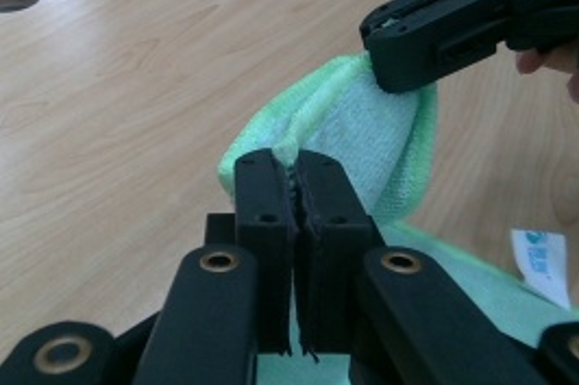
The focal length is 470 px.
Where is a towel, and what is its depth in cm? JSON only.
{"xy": [334, 116], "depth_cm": 13.9}
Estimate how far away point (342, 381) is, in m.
0.172
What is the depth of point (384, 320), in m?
0.066
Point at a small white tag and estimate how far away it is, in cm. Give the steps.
Location: (538, 246)
Opposite edges: (520, 270), (564, 267)
Size in pixels = sqrt((564 - 520)^2 + (270 - 267)^2) = 44 px
Real size ≈ 2.1 cm
Distance from the camera = focal length * real size / size in pixels = 470 * 2.1 / 44 = 22.4 cm
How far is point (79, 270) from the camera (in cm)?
20.4
